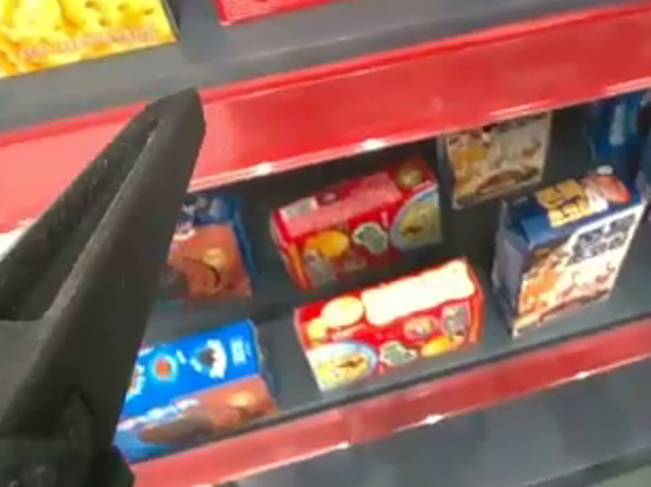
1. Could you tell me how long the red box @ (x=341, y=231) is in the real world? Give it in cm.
About 14.6 cm
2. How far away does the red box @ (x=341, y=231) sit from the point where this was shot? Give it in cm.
About 60.1 cm
